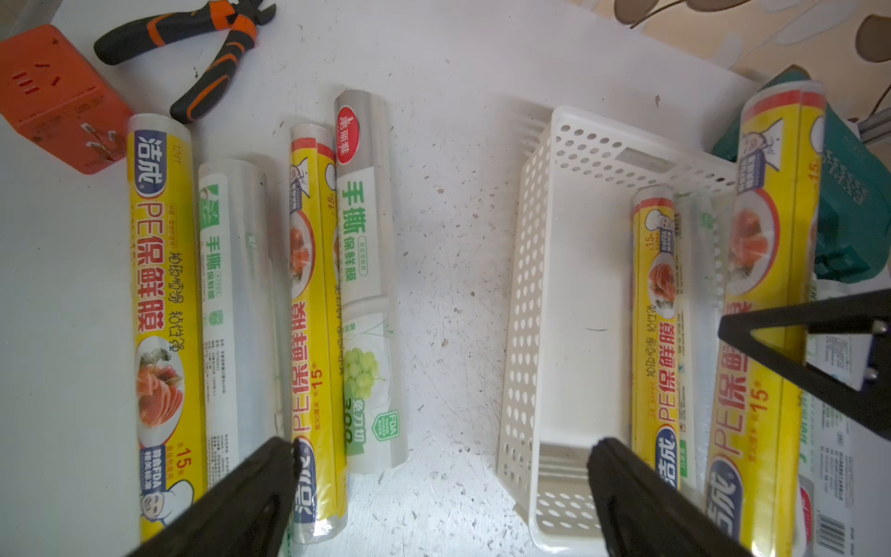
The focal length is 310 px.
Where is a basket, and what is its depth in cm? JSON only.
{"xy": [595, 159], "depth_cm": 33.5}
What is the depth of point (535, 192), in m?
0.311
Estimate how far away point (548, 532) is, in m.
0.217
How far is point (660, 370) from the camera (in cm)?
31.1
